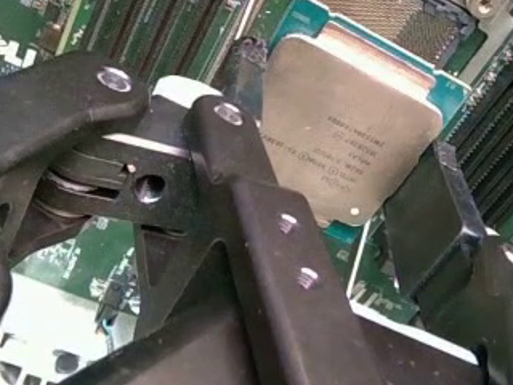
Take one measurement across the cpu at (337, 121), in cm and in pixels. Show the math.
Real size ≈ 4.1 cm
Opposite edges: (263, 80), (414, 164)
Size in pixels = √((414 - 263)² + (164 - 80)²) = 173 px
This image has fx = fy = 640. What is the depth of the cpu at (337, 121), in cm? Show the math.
Depth = focal length × real size / size in pixels = 640 × 4.1 / 173 = 15.2 cm
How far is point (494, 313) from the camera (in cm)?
10.0
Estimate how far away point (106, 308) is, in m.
0.243
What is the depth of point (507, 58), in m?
0.200
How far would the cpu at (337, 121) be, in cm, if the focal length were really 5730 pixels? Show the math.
Depth = focal length × real size / size in pixels = 5730 × 4.1 / 173 = 135.8 cm
